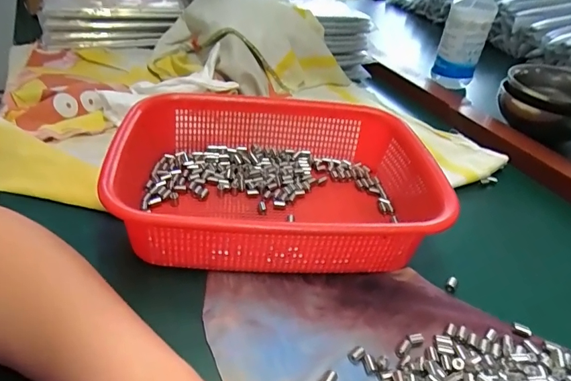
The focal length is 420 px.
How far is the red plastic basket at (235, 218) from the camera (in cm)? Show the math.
Opposite edges: (98, 175), (457, 196)
Physical size ≈ 34.3 cm
Apparent size = √((457 − 98)² + (196 − 175)²) = 360 px
Distance = focal length × physical size / apparent size = 420 × 34.3 / 360 = 40.0 cm
